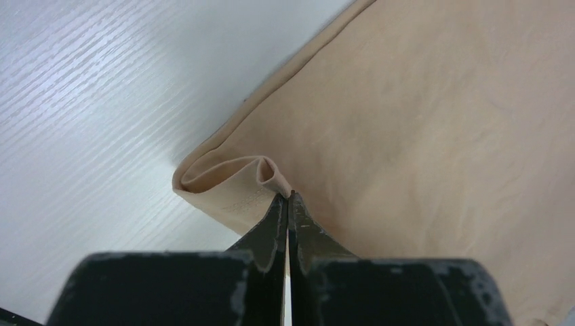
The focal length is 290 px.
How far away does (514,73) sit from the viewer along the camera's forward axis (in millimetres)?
267

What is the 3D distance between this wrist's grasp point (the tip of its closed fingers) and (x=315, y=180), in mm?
87

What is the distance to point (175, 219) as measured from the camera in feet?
0.683

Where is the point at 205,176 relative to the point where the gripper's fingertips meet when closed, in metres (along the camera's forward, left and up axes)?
(0.041, 0.054, 0.010)

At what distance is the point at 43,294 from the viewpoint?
197 mm

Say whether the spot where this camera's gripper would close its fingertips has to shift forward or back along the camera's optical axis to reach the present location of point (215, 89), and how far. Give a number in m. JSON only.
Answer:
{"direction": "forward", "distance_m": 0.036}

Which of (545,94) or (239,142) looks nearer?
(239,142)

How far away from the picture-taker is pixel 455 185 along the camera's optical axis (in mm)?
294

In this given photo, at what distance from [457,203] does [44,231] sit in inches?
13.81

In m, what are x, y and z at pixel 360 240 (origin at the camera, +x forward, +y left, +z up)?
(0.275, -0.064, -0.071)

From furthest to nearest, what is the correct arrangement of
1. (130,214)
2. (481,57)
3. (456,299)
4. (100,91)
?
(481,57) → (130,214) → (100,91) → (456,299)

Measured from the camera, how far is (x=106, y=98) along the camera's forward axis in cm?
16.7

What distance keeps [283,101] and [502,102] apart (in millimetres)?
219

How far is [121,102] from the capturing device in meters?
0.170

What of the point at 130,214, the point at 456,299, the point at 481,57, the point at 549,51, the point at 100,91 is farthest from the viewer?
the point at 549,51

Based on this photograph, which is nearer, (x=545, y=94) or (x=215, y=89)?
(x=215, y=89)

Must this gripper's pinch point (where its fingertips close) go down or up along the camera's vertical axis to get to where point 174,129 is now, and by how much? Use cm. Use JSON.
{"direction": "up", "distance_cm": 4.0}

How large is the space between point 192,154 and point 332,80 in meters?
0.109

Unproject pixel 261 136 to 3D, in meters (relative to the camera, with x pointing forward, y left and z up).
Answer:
(0.206, 0.022, 0.020)

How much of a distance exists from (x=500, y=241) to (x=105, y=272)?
1.447 ft

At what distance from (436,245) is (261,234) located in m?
0.289

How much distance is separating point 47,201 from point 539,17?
1.314ft

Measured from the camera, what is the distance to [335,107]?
21.7cm

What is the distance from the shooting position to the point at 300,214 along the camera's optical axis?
4.38 inches

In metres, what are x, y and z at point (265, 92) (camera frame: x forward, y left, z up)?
(0.196, 0.018, 0.048)

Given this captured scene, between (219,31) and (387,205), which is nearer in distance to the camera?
(219,31)

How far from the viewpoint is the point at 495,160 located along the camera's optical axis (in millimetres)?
303
